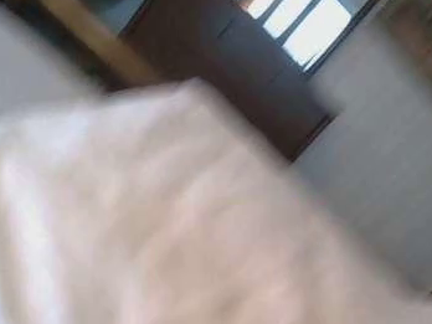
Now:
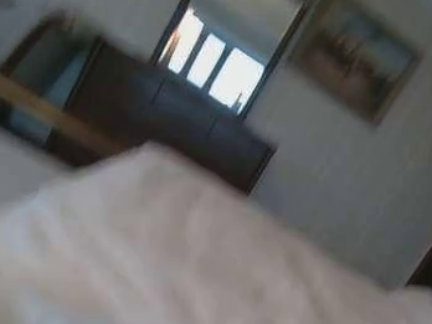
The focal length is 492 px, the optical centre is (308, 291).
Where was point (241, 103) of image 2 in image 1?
[311, 59]
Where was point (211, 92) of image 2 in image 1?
[286, 44]
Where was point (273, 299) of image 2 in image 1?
[253, 311]
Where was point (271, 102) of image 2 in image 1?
[344, 64]
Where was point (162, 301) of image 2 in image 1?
[68, 310]
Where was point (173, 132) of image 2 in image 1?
[233, 75]
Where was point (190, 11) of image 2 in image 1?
out of view
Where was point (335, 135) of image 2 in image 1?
[404, 114]
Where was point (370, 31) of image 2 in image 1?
out of view
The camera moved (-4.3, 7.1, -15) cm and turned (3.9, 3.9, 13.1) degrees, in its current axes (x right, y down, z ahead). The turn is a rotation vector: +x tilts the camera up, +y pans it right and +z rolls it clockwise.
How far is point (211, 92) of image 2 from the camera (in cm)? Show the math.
Same point in image 1: (286, 44)
Lens distortion: small
Corrected for the turn = (286, 44) rotated by (-3.9, -3.9, -13.1) degrees = (203, 97)
Parallax in x = 203 − 211 = -8 px, too small to triangulate
Depth ≈ 329.7 cm
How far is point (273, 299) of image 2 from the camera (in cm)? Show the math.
Same point in image 1: (253, 311)
Lens distortion: small
Corrected for the turn = (253, 311) rotated by (-3.9, -3.9, -13.1) degrees = (229, 361)
Parallax in y = 361 − 299 = 62 px
Pixels from centre = 361 − 291 = 70 px
Depth = (focal length × move down − pixels from centre × move ahead) ÷ parallax = (492 × 7.1 − 70 × (-15)) ÷ 62 = (3493.2 − (-1050)) ÷ 62 = 4543.2 ÷ 62 = 73.3 cm
